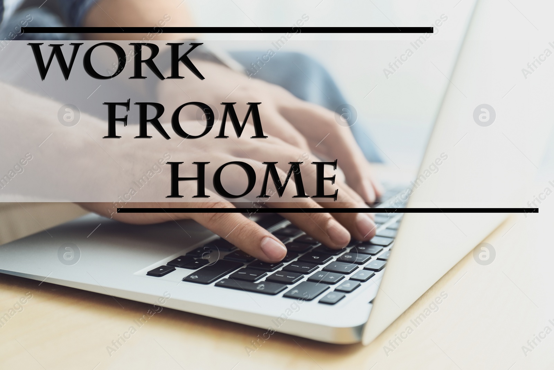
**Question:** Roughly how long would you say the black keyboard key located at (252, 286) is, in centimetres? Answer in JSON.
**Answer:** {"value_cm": 3.4}

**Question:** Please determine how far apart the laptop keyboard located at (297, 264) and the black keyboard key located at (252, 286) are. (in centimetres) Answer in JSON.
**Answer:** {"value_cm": 3.8}

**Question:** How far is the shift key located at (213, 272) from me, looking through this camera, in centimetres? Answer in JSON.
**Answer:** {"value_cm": 28.2}

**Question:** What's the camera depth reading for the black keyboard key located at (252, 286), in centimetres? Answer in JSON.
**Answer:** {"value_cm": 26.4}

